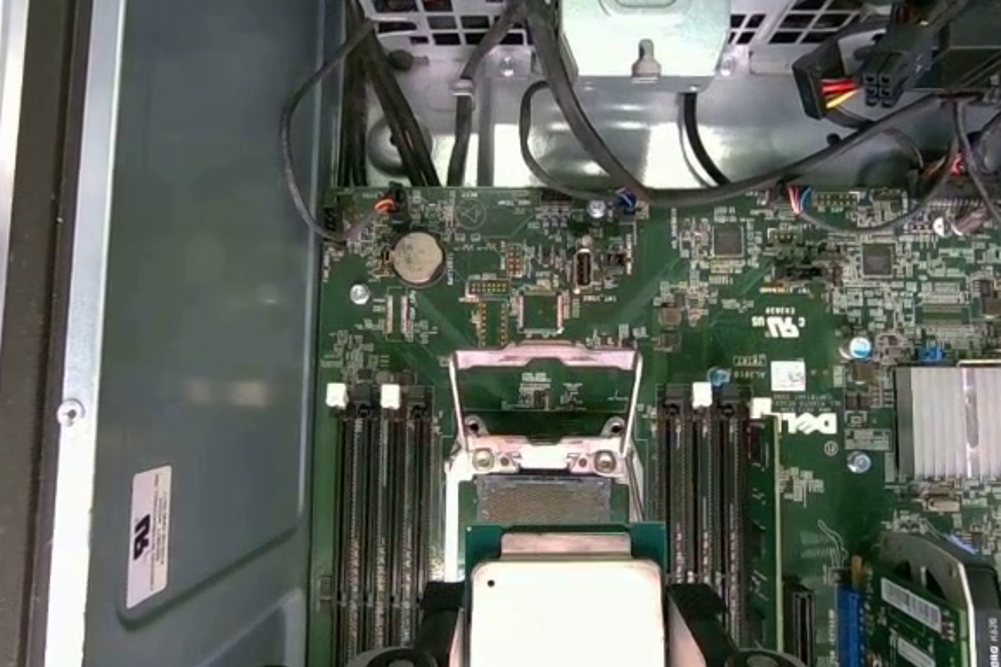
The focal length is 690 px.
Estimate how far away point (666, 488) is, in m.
0.26
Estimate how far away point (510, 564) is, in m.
0.15
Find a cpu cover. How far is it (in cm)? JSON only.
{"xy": [547, 386], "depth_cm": 26.8}
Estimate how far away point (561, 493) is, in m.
0.26
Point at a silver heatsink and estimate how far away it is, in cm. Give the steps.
Pixel: (963, 420)
Edge pixels: (964, 367), (964, 477)
Size in pixels = 477 - 367 = 110 px
Physical size ≈ 4.1 cm
Distance = focal length · physical size / size in pixels = 690 · 4.1 / 110 = 25.7 cm
